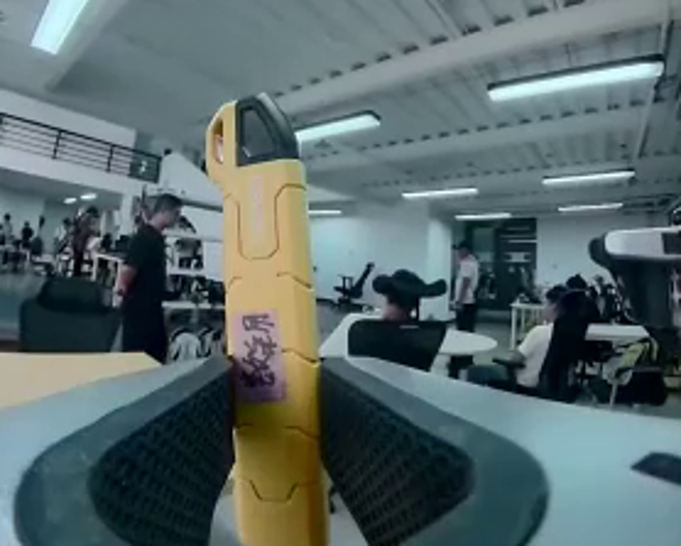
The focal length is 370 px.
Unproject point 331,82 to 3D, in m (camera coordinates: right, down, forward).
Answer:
(-0.035, -1.682, 3.010)

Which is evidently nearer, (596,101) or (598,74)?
(598,74)

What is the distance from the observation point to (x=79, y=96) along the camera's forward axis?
2991 millimetres

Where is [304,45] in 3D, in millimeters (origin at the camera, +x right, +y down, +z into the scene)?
(-228, -1739, 2489)

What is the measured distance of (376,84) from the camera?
2.806 m

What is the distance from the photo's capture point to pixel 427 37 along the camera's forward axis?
235.8 centimetres

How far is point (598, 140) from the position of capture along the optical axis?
423.3cm

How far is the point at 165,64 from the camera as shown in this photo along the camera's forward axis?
271.2 cm

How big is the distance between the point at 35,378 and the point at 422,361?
67.30 inches

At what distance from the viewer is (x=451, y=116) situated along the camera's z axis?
3.822 metres

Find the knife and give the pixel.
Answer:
(268,317)

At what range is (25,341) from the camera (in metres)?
1.459

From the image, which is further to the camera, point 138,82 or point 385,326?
point 138,82

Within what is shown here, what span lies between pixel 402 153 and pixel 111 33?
3774 mm

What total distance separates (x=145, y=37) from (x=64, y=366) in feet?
8.257

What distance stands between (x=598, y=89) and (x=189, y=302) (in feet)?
15.592

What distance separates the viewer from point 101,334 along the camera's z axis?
66.56 inches

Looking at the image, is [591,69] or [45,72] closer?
[591,69]
